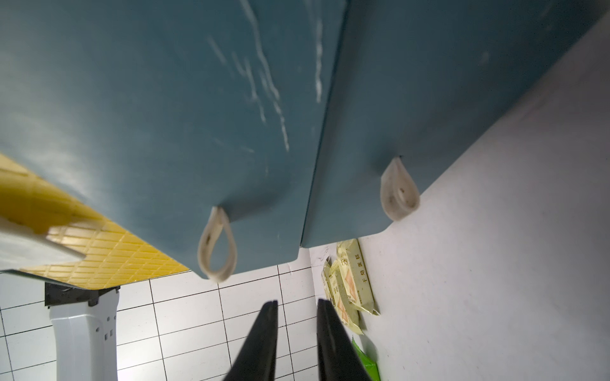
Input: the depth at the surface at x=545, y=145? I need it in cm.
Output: 7.3 centimeters, roughly.
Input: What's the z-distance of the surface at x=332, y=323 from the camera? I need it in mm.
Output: 77 millimeters, roughly.
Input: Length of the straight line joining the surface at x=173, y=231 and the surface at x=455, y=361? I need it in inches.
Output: Just about 6.7 inches.
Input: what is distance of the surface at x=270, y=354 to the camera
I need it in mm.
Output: 71 millimeters, roughly.
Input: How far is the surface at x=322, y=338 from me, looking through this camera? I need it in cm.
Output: That's 7.8 centimeters.
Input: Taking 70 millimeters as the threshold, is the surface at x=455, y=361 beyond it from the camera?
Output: Yes
